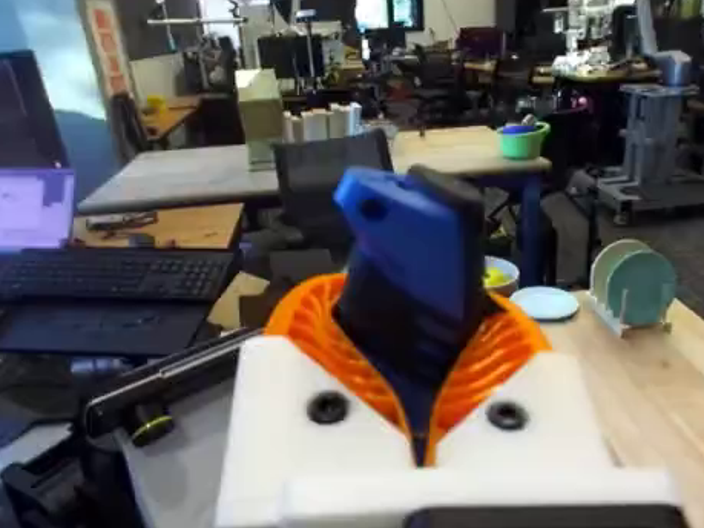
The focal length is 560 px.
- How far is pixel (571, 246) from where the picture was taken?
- about 3.26 metres
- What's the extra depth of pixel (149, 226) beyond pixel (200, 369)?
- about 1.64 metres
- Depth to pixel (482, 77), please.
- about 5.34 metres
